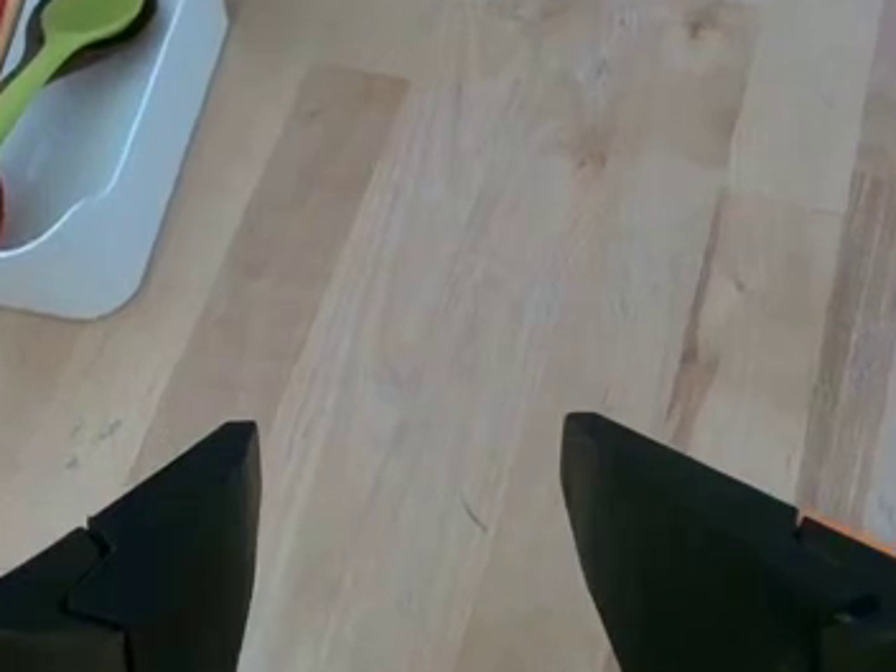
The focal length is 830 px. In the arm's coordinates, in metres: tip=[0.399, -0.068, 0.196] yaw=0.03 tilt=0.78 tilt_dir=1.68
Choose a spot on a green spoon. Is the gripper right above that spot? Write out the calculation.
Green spoon: pixel (98, 11)
Spot straight below the gripper: (405, 593)
Gap right in the picture ~ -0.131 m
Gap up in the picture ~ 0.253 m
Picture right, in the arm's axes = (cos(yaw), sin(yaw)) = (cos(0.03), sin(0.03)) = (1.000, 0.030)
Picture up, in the arm's axes = (-sin(yaw), cos(yaw)) = (-0.030, 1.000)
Move = gap right * picture right + gap up * picture up = -0.131 * (1.000, 0.030) + 0.253 * (-0.030, 1.000) = (-0.139, 0.249) m
Goal = tip + move = (0.399, -0.068) + (-0.139, 0.249) = (0.260, 0.181) m
Length of the move = sqrt((-0.139)**2 + 0.249**2) = 0.285 m
Lined up (within 0.02 m)? 0.285 >= 0.02, so no
